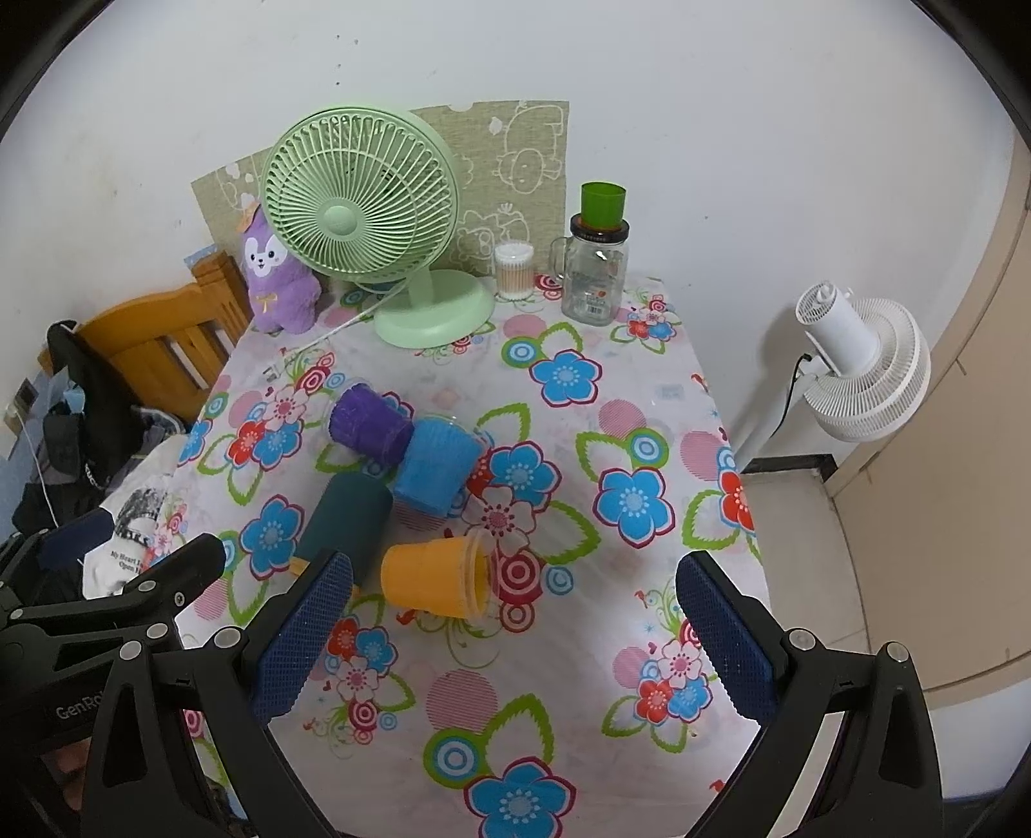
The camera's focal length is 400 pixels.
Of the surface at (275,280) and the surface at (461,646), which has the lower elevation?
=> The surface at (461,646)
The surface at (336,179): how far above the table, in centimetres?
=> 25.9 cm
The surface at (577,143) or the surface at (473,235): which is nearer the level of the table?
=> The surface at (473,235)
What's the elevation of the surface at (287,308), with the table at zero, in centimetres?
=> 5.3 cm
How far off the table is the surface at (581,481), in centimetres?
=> 0.0 cm
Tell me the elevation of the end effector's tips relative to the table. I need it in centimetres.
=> 21.7 cm
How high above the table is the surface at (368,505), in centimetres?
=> 4.1 cm
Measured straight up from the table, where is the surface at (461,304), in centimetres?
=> 2.2 cm
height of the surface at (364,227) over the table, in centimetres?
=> 20.1 cm
